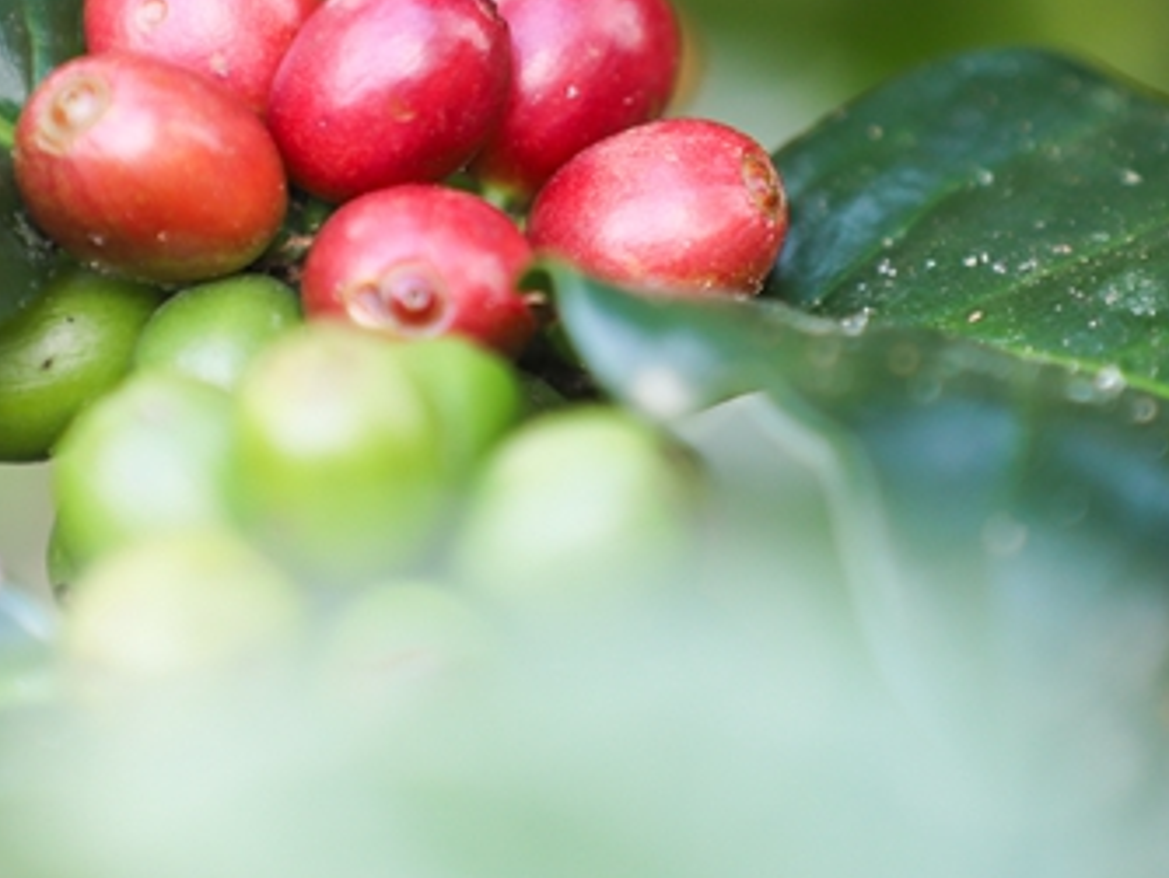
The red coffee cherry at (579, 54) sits 0.17 m from the camera.
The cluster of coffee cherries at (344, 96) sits 0.16 m from the camera.
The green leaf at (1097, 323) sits 0.16 m from the camera.
